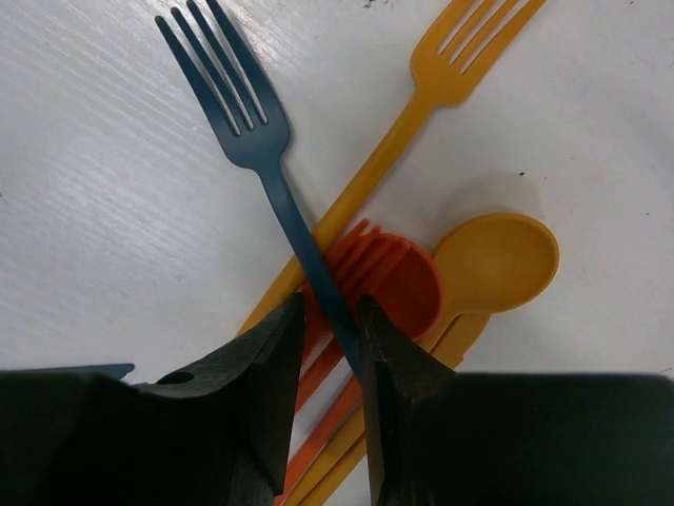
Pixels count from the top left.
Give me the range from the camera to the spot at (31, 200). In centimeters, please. about 13.5cm
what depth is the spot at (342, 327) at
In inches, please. about 5.9in
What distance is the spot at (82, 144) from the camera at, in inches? about 5.1in
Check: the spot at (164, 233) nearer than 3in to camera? no
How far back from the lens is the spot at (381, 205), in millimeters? about 144mm
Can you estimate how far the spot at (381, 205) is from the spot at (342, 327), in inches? about 1.8in
